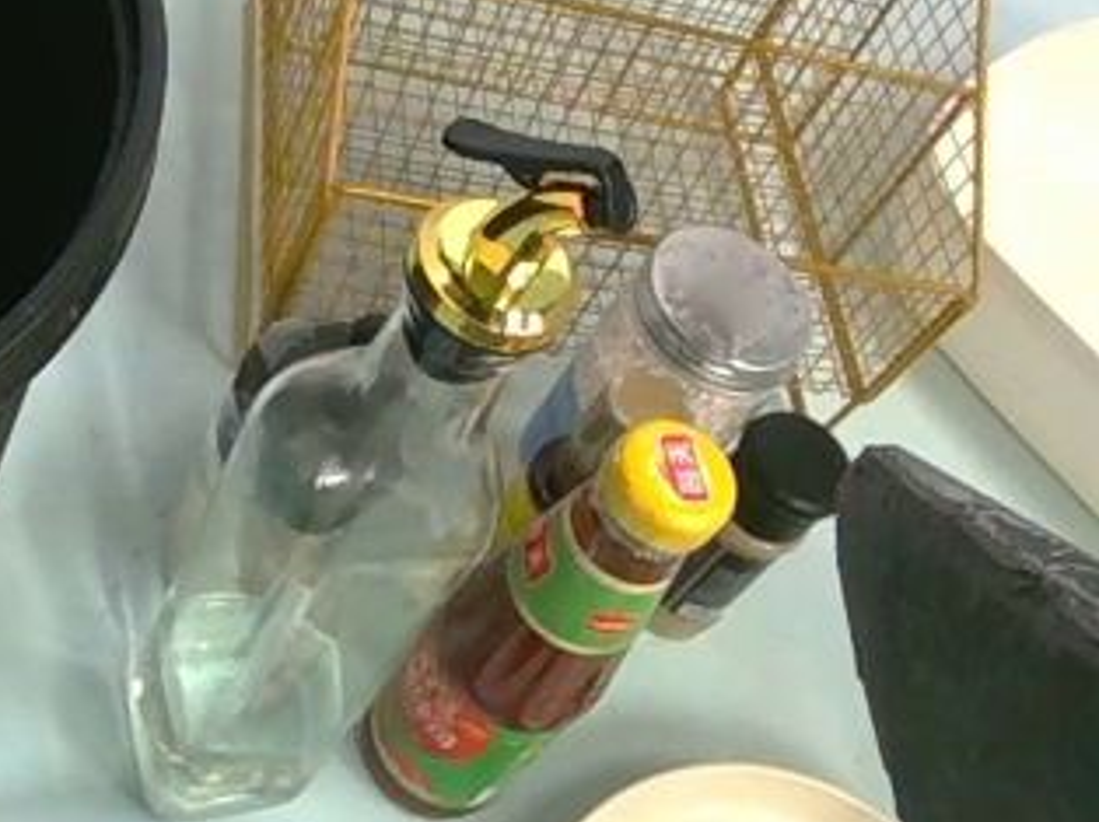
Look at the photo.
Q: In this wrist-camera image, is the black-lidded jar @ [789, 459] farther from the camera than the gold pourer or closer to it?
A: Farther
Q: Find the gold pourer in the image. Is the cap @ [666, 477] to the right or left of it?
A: Right
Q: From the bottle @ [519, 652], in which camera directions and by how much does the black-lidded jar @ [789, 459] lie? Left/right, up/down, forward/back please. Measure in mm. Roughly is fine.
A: Right by 97 millimetres / up by 44 millimetres / forward by 87 millimetres
